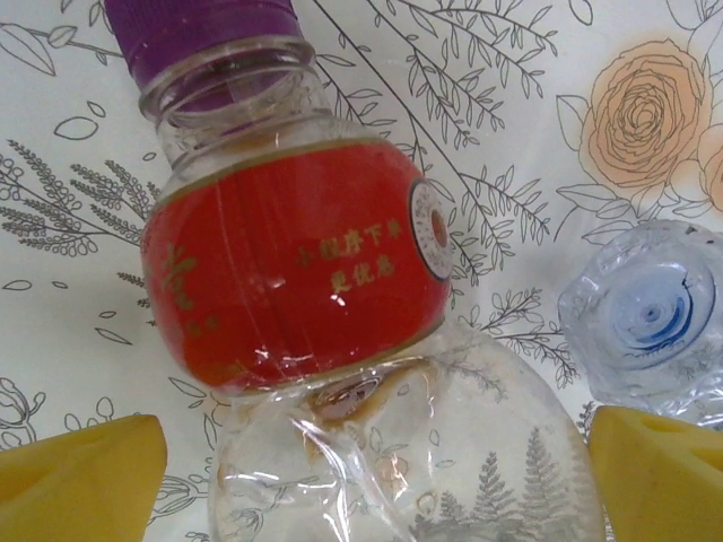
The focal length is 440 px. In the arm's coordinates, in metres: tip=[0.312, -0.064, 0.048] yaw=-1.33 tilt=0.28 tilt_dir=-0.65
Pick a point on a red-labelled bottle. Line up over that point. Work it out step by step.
Red-labelled bottle: pixel (293, 265)
Going straight down, the gripper lands at: (346, 358)
Gap right in the image ≈ -0.015 m
Gap up in the image ≈ 0.043 m
Image right, in the arm's axes = (cos(yaw), sin(yaw)) = (cos(-1.33), sin(-1.33)) = (0.238, -0.971)
Image up, in the arm's axes = (-sin(yaw), cos(yaw)) = (0.971, 0.238)
Move = gap right × image right + gap up × image up = -0.015 × (0.238, -0.971) + 0.043 × (0.971, 0.238) = (0.038, 0.025) m
Goal = tip + move = (0.312, -0.064) + (0.038, 0.025) = (0.350, -0.039) m
Length of the move = √(0.038² + 0.025²) = 0.045 m
Lined up to begin with (within 0.02 m)? 0.045 ≥ 0.02, so no
